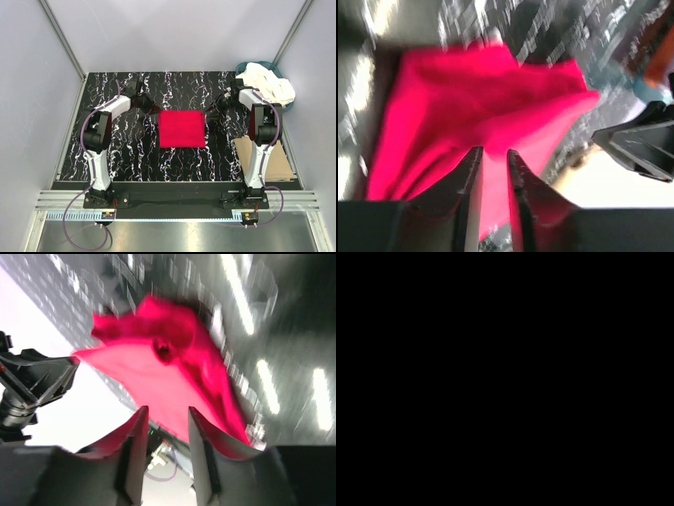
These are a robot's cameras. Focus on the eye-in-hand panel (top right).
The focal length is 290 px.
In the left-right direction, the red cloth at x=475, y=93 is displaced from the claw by 15 mm to the left.
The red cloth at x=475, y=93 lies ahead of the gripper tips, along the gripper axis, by 62 mm.
